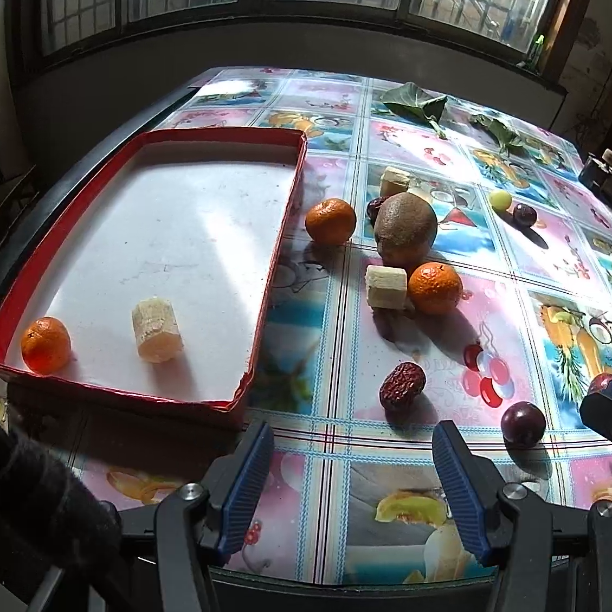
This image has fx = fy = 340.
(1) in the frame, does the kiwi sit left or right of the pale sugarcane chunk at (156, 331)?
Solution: right
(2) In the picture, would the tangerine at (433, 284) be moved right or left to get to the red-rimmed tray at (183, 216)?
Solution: left
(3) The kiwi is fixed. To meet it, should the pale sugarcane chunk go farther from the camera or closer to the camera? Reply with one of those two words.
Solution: farther
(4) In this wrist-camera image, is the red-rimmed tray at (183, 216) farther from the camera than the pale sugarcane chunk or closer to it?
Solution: farther
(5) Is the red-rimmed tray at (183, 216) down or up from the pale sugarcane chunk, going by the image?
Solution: up
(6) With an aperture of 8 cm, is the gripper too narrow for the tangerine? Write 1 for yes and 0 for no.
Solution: 0
